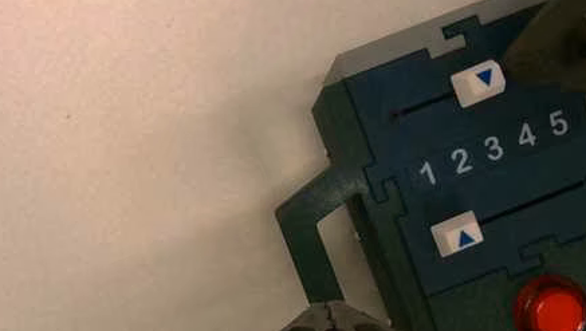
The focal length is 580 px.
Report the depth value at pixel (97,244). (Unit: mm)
328 mm

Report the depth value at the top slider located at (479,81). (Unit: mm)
243 mm

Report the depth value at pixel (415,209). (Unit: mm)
247 mm

